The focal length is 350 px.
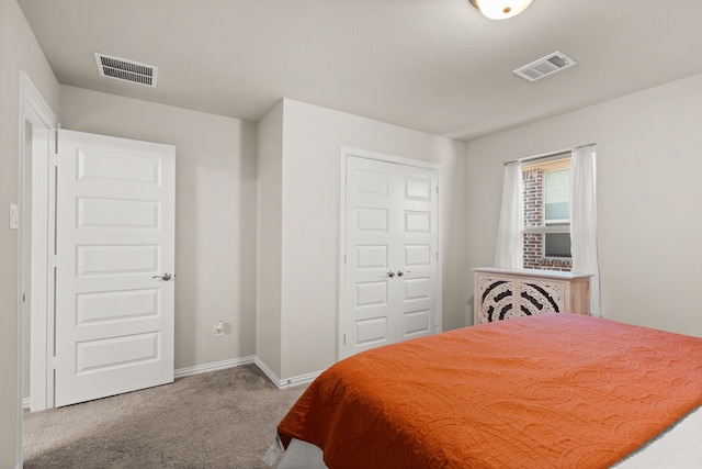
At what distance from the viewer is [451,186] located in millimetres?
4293

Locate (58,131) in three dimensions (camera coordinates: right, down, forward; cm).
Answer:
(-225, -79, 266)

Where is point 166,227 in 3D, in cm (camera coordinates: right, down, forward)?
(-164, -6, 307)

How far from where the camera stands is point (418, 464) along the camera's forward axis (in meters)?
0.94

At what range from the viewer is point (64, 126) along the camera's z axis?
9.43 ft

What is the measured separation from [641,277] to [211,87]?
3.91 metres

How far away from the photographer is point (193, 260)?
339 cm

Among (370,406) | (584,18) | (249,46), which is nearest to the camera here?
(370,406)

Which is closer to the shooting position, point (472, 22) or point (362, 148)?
point (472, 22)

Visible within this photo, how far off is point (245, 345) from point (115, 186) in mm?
1929

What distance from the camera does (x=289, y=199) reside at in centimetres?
310

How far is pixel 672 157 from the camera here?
2721 mm

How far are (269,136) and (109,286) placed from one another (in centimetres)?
190

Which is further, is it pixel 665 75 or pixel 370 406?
pixel 665 75

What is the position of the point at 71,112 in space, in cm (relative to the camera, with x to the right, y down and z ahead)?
(-233, -102, 289)

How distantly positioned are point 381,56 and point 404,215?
5.95 ft

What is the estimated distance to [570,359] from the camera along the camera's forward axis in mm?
1523

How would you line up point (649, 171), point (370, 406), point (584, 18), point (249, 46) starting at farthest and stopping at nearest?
1. point (649, 171)
2. point (249, 46)
3. point (584, 18)
4. point (370, 406)

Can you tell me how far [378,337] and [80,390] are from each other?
2.58 meters

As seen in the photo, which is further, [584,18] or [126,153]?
[126,153]

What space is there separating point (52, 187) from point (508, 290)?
402 cm

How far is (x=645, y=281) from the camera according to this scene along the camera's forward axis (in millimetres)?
2850

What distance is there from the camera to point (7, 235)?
70.3 inches
